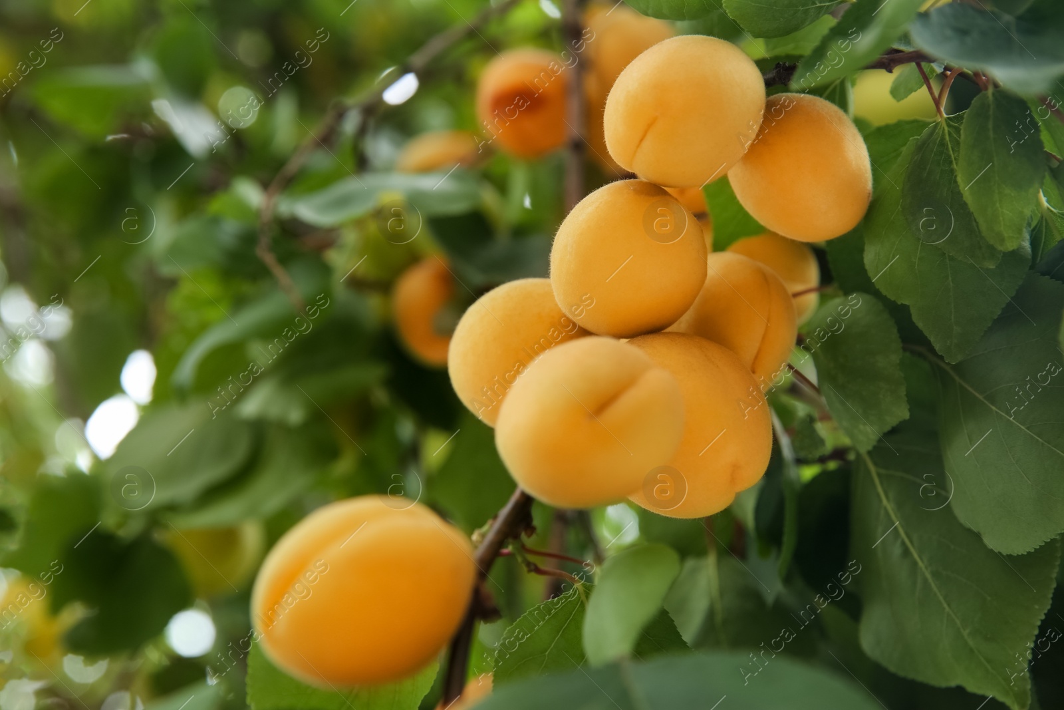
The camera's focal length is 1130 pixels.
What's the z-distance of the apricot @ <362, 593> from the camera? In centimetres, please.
23.9 centimeters
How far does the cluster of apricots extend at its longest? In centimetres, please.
17.4 centimeters
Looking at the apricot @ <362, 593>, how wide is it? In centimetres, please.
4.9 centimeters
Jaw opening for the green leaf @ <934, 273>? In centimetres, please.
4.3 centimeters
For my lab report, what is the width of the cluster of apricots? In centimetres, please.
11.0 centimeters
